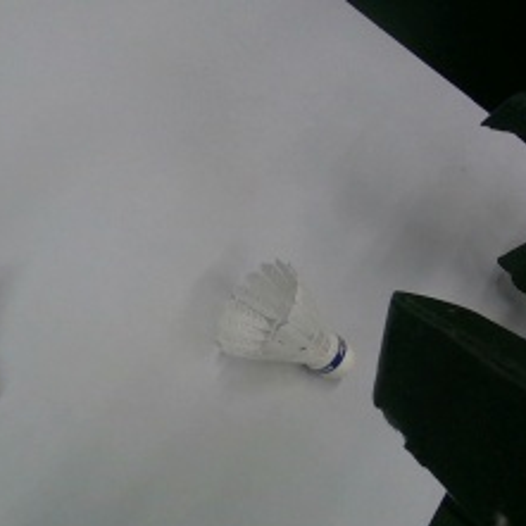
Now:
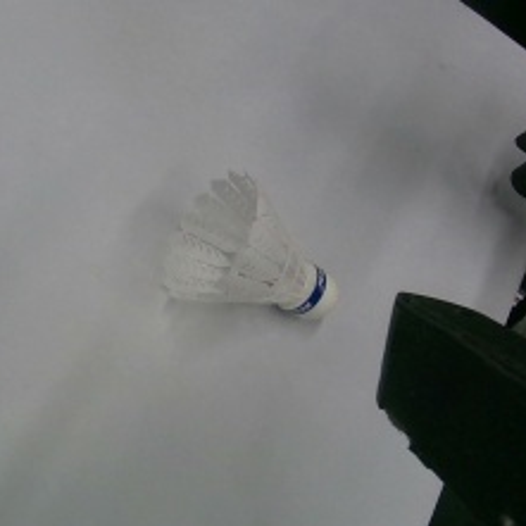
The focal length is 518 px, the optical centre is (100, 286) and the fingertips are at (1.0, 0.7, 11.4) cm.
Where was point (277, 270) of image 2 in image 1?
[307, 339]
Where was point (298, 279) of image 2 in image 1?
[323, 346]
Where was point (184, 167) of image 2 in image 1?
[238, 249]
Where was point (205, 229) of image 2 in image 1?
[253, 299]
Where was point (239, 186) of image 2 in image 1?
[282, 270]
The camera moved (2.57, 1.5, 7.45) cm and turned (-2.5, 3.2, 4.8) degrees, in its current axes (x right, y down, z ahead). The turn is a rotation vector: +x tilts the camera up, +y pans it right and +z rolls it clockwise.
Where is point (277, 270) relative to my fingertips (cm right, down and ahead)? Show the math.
Match in image 1: (307, 339)
Lens distortion: small
Without the rotation = (307, 339) rotated by (2.5, -3.2, -4.8) degrees = (276, 300)
Disparity in y = 300 - 270 = 30 px
Pixels from centre = 300 - 286 = 14 px
Depth = (focal length * move down - pixels from centre * move ahead) / disparity = (518 * 1.5 - 14 * 7.45) / 30 = (777 - 104.3) / 30 = 672.7 / 30 = 22.4 cm
Right of the camera = (x - centre x) * depth / focal length = (277 - 100) * 22.4 / 518 = 7.7 cm
Down from the camera = (y - centre y) * depth / focal length = (270 - 286) * 22.4 / 518 = -0.7 cm
Offset = (right, down, depth) - fingertips = (7.7, -0.7, 22.4) - (1.0, 0.7, 11.4) = (6.7, -1.4, 11.0) cm
Is that point where the fingertips would close? no
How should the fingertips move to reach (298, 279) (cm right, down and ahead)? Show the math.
Match in image 1: (323, 346)
Lens distortion: small
Without the rotation = (323, 346) rotated by (2.5, -3.2, -4.8) degrees = (292, 305)
Disparity in y = 305 - 279 = 26 px
Pixels from centre = 305 - 286 = 19 px
Depth = (focal length * move down - pixels from centre * move ahead) / disparity = (518 * 1.5 - 19 * 7.45) / 26 = (777 - 141.55) / 26 = 635.45 / 26 = 24.4 cm
Right of the camera = (x - centre x) * depth / focal length = (298 - 100) * 24.4 / 518 = 9.3 cm
Down from the camera = (y - centre y) * depth / focal length = (279 - 286) * 24.4 / 518 = -0.3 cm
Offset = (right, down, depth) - fingertips = (9.3, -0.3, 24.4) - (1.0, 0.7, 11.4) = (8.3, -1.0, 13.0) cm
Is that point where the fingertips would close? no
